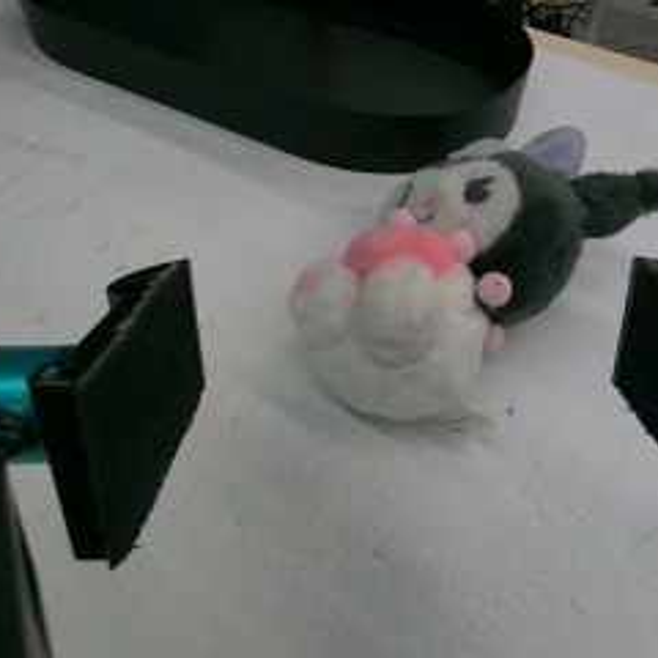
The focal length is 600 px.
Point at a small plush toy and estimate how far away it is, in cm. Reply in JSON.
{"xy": [385, 302], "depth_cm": 14.8}
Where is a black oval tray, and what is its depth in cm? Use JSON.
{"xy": [368, 86], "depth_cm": 32.0}
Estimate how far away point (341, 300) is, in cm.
15.9
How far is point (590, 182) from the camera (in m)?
0.192
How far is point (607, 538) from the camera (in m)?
0.164
